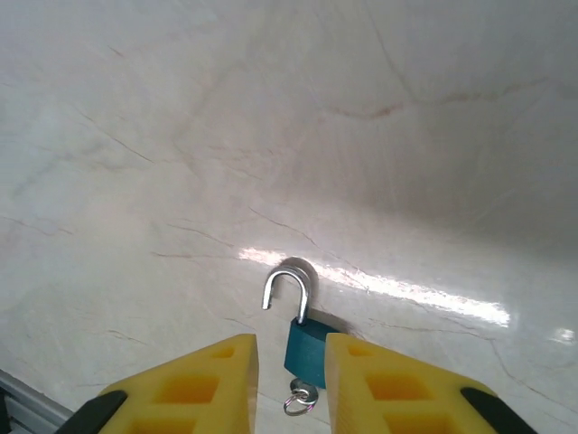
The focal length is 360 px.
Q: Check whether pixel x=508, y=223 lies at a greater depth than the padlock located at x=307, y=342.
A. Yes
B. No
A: B. No
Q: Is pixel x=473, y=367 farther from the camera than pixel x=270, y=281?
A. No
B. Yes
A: A. No
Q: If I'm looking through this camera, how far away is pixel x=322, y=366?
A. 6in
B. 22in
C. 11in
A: A. 6in
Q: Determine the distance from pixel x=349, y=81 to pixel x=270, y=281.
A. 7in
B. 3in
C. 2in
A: B. 3in
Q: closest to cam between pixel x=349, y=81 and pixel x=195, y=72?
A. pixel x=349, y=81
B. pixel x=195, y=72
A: A. pixel x=349, y=81
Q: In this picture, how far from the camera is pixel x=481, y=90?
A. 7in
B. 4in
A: B. 4in
